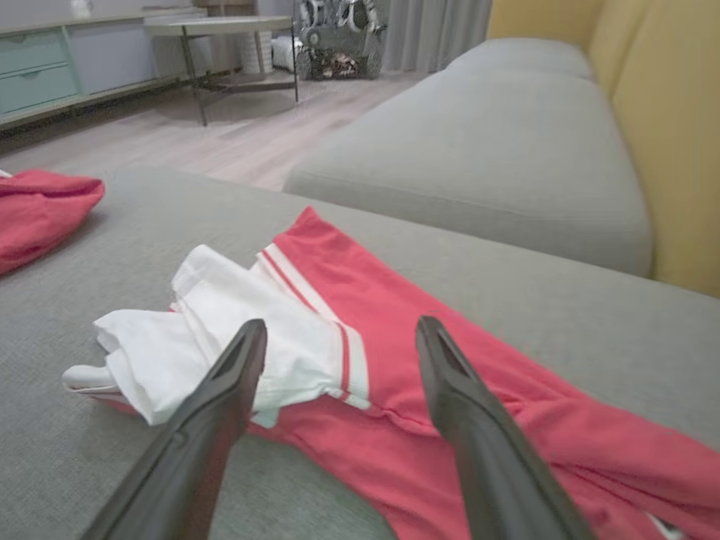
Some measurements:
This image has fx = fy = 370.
Operator: Give me the depth of pixel (471, 209). Measure in inches.
Robot: 20.6
Operator: How far is pixel (478, 407) from where the picture was taken? Measure in inches.
Robot: 3.0
Operator: Is pixel (208, 117) nearer to the camera than pixel (571, 192), or the other way round?
Robot: pixel (571, 192)
Operator: Which is the far one, pixel (535, 385) or pixel (525, 250)?
Robot: pixel (525, 250)
Operator: From pixel (535, 385), how far is pixel (478, 407)? Measure in inches.
Robot: 5.0
Operator: In this picture, how far from the camera is pixel (715, 474)? Measure in inches.
Robot: 5.2
